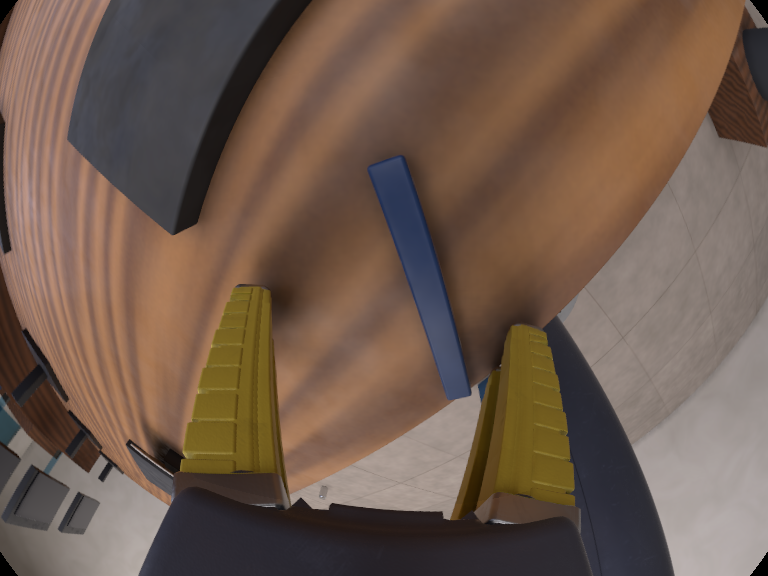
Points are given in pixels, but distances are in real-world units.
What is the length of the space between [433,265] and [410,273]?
0.011 metres

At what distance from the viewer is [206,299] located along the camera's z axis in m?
0.158

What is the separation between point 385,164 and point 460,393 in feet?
0.434

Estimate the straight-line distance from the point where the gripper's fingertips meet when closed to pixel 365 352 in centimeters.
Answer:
2.4

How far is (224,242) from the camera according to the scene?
0.137 metres

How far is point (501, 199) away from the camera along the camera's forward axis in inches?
4.43

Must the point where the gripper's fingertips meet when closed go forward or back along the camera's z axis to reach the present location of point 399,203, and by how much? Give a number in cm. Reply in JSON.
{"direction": "back", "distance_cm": 3.5}

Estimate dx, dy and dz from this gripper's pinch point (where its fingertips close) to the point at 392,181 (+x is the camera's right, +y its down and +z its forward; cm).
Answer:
(0.1, -6.9, -3.9)

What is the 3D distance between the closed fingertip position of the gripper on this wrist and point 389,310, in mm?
16

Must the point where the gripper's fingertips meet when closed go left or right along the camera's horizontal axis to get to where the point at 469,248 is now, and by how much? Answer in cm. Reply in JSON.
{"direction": "right", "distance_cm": 3.8}

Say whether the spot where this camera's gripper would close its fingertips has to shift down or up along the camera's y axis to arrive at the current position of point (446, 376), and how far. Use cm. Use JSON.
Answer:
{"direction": "down", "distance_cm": 2.3}

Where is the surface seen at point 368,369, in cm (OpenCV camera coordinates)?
(-1.0, 5.0, 16.8)

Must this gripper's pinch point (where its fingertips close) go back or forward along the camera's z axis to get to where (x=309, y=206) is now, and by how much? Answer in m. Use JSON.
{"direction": "back", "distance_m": 0.021}

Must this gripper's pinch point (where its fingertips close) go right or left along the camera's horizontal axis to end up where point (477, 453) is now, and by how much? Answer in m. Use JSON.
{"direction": "right", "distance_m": 0.035}

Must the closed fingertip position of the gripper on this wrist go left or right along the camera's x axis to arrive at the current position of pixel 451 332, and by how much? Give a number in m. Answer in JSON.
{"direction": "right", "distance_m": 0.032}

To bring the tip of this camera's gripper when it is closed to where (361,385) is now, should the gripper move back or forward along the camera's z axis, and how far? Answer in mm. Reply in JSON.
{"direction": "forward", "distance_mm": 31}

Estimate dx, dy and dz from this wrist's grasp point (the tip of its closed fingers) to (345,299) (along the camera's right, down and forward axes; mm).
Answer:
(-22, -21, 1)

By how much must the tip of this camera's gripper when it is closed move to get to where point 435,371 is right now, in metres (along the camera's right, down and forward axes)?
(0.029, 0.023, 0.019)

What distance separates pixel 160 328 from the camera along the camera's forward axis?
18.0cm
